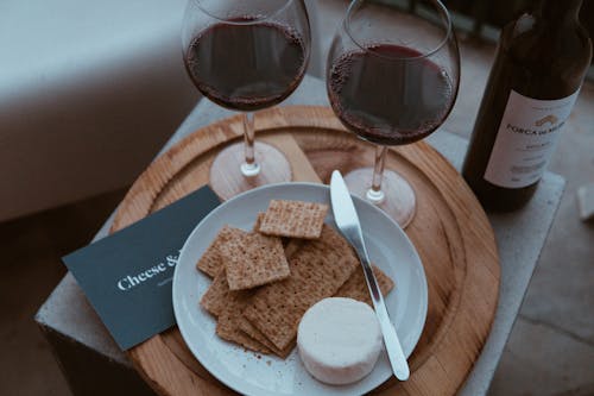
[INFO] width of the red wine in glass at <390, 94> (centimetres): 9.0
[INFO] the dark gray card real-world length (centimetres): 13.3
